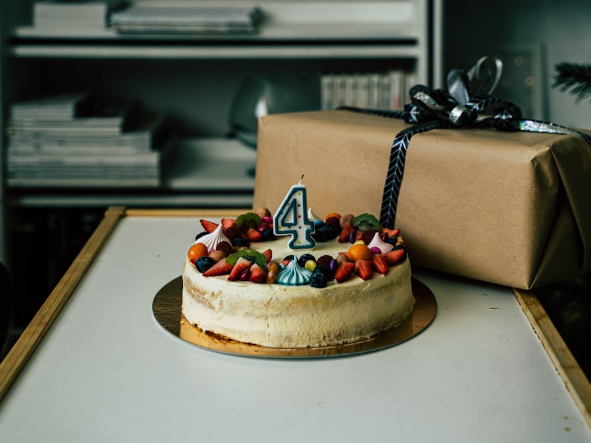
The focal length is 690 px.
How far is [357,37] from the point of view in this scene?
5.91 feet

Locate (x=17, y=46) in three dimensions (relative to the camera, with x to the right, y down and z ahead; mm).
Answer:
(-728, -460, 1809)

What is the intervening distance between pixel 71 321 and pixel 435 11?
1326 millimetres

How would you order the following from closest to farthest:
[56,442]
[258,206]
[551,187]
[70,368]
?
[56,442]
[70,368]
[551,187]
[258,206]

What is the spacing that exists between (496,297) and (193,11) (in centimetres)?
133

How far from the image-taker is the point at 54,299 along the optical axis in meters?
0.85

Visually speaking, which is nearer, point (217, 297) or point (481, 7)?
point (217, 297)

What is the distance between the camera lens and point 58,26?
1805 mm

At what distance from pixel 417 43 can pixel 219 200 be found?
68cm

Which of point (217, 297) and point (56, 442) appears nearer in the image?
point (56, 442)

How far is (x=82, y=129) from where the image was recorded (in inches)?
71.6

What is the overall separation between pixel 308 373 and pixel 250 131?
1216mm

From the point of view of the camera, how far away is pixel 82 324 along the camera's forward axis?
31.1 inches

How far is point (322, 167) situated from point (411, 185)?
17 cm

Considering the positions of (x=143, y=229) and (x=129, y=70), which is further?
(x=129, y=70)

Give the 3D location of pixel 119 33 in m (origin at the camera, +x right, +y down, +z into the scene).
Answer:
(-0.46, -0.49, 1.80)

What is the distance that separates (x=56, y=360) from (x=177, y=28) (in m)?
1.25

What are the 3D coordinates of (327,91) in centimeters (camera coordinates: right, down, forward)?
(9, -37, 193)

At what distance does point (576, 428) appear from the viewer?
578 millimetres

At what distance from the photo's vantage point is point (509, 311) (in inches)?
32.6

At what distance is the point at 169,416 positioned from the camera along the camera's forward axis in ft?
1.97

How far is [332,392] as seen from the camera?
637 mm

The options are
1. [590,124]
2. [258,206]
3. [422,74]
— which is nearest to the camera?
[258,206]
